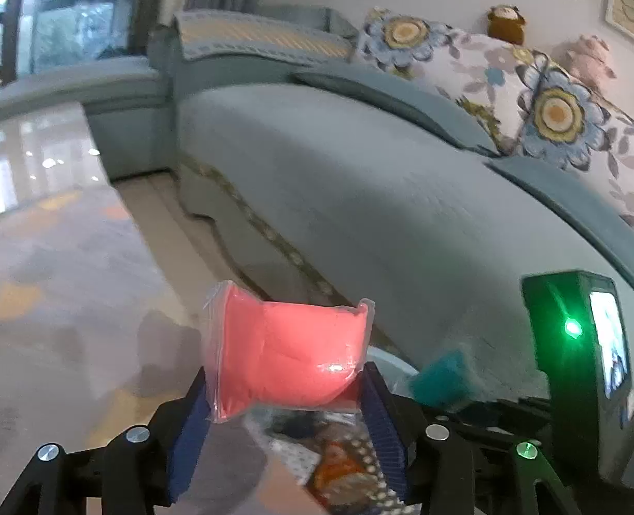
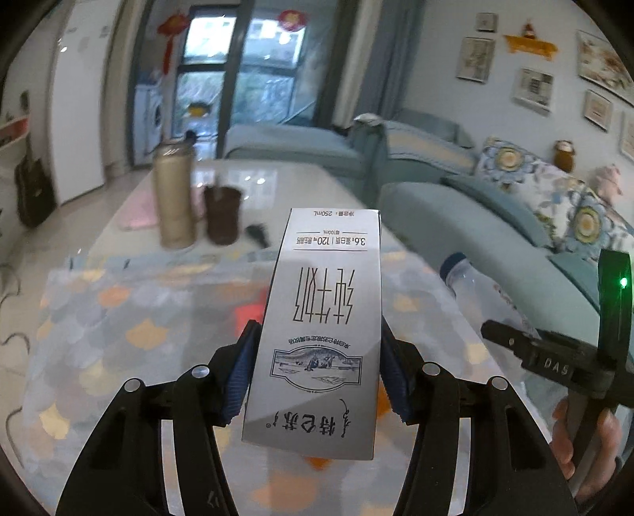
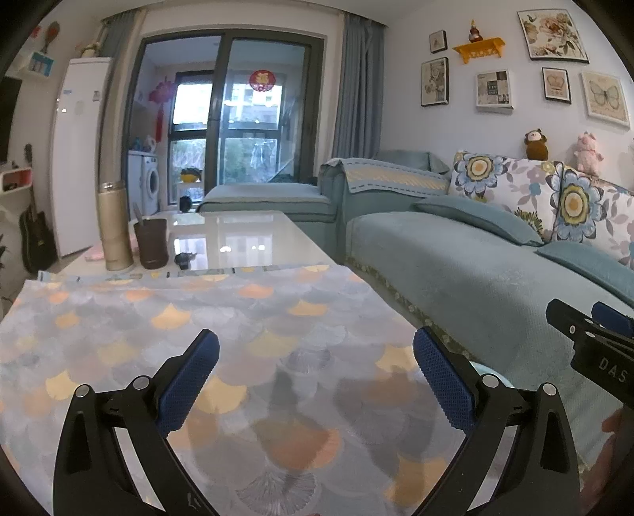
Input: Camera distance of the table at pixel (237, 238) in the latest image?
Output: Measured from the camera, the table at pixel (237, 238) in the latest image is 633 mm away.
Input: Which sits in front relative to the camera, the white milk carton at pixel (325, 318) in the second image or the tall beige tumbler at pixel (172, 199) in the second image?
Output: Between the white milk carton at pixel (325, 318) in the second image and the tall beige tumbler at pixel (172, 199) in the second image, the one more in the foreground is the white milk carton.
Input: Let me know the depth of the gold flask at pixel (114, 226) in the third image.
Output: The camera depth at the gold flask at pixel (114, 226) in the third image is 344 mm.
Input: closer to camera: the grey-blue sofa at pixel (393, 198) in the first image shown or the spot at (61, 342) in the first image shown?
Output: Checking the grey-blue sofa at pixel (393, 198) in the first image shown against the spot at (61, 342) in the first image shown, the one with less depth is the spot at (61, 342) in the first image shown.
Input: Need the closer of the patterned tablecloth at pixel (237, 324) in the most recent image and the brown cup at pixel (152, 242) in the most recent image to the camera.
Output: From the camera's viewpoint, the closer of the patterned tablecloth at pixel (237, 324) in the most recent image and the brown cup at pixel (152, 242) in the most recent image is the patterned tablecloth.
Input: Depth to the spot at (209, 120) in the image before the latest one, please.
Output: The spot at (209, 120) in the image before the latest one is at a depth of 2516 mm.
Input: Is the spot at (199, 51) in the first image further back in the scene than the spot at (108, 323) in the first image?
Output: Yes
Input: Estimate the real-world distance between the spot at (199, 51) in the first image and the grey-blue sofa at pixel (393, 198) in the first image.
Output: The distance separating the spot at (199, 51) in the first image and the grey-blue sofa at pixel (393, 198) in the first image is roughly 708 mm.
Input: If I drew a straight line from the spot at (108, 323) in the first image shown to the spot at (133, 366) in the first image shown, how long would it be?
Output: Taking depth into account, the spot at (108, 323) in the first image shown and the spot at (133, 366) in the first image shown are 36 mm apart.
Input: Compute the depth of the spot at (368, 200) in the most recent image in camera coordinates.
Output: The estimated depth of the spot at (368, 200) in the most recent image from the camera is 1074 mm.
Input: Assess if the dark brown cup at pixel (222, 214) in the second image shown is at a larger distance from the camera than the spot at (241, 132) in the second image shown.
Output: No
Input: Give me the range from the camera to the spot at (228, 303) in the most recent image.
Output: The camera sees the spot at (228, 303) in the most recent image at a depth of 327 mm.
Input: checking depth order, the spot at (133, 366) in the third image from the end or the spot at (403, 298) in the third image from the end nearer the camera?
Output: Between the spot at (133, 366) in the third image from the end and the spot at (403, 298) in the third image from the end, the one closer to the camera is the spot at (133, 366) in the third image from the end.
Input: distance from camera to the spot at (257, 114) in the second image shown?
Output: The spot at (257, 114) in the second image shown lies at roughly 2378 mm from the camera.
